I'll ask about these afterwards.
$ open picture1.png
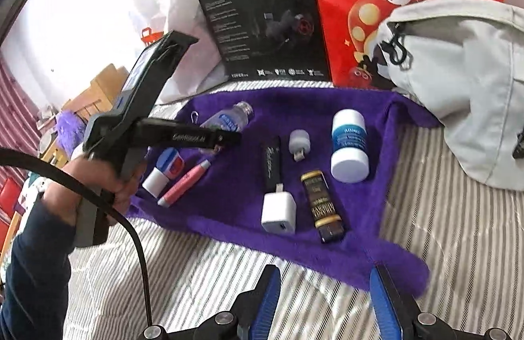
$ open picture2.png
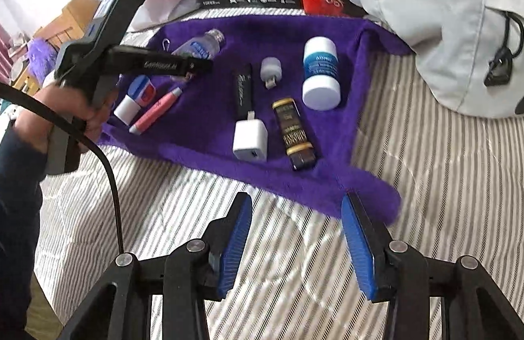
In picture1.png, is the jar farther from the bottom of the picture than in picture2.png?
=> No.
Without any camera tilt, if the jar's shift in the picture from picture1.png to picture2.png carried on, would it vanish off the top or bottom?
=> Top.
